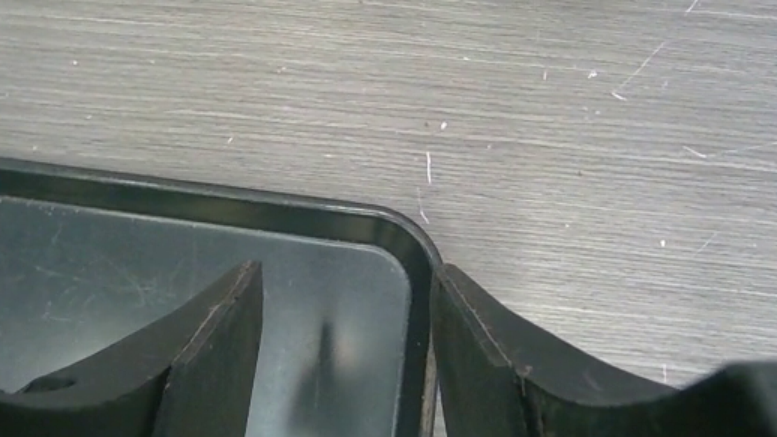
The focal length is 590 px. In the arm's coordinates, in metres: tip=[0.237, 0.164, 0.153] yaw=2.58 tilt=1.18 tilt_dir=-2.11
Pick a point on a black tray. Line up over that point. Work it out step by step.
Black tray: at (20, 266)
Spot straight below the gripper: (362, 330)
Gap right in the image ≈ -0.173 m
Gap up in the image ≈ 0.031 m
Image right, in the arm's axes = (cos(yaw), sin(yaw)) = (cos(2.58), sin(2.58)) = (-0.846, 0.533)
Image up, in the arm's axes = (-sin(yaw), cos(yaw)) = (-0.533, -0.846)
Move = gap right × image right + gap up × image up = -0.173 × (-0.846, 0.533) + 0.031 × (-0.533, -0.846) = (0.130, -0.118) m
Goal = tip + move = (0.237, 0.164) + (0.130, -0.118) = (0.367, 0.046) m
Distance to move = √(0.130² + (-0.118)²) = 0.176 m
Lined up to begin with (within 0.02 m)? 0.176 ≥ 0.02, so no
